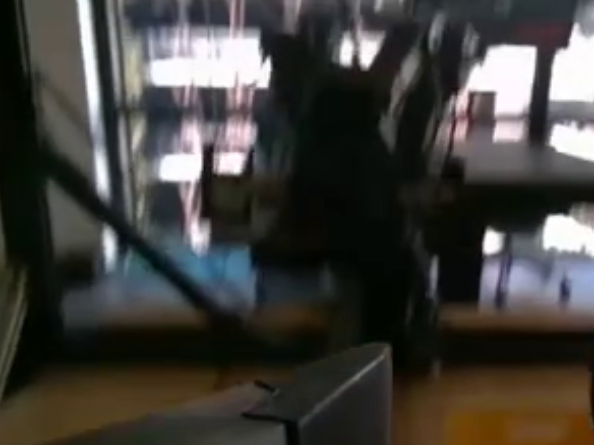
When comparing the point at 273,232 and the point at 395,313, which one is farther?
the point at 395,313

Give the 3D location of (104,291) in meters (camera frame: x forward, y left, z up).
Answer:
(0.801, 0.209, -0.079)

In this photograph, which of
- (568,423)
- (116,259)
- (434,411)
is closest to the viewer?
(568,423)

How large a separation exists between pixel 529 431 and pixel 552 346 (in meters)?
0.293

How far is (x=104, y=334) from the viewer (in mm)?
763

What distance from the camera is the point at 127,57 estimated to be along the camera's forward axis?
2.717 m

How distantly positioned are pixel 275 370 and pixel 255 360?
0.085 feet

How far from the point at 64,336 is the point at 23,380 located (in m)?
0.056

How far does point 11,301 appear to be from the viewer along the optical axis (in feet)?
2.300

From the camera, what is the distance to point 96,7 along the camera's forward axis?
8.817 ft

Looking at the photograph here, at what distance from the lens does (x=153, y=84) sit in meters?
2.727

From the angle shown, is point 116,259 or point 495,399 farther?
point 116,259

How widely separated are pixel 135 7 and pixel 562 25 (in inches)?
77.96

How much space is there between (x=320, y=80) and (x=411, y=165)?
9.0 centimetres

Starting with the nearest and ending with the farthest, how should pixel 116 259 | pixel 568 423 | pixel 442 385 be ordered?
pixel 568 423 → pixel 442 385 → pixel 116 259

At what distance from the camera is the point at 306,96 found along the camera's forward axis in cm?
50.4

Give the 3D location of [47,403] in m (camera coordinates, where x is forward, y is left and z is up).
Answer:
(0.667, 0.227, -0.170)

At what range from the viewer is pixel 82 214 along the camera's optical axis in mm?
750

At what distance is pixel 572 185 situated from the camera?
104.7 centimetres

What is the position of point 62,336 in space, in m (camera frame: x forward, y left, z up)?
(0.741, 0.236, -0.119)

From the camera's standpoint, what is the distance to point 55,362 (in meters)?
0.747

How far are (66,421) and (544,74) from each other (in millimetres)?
1401
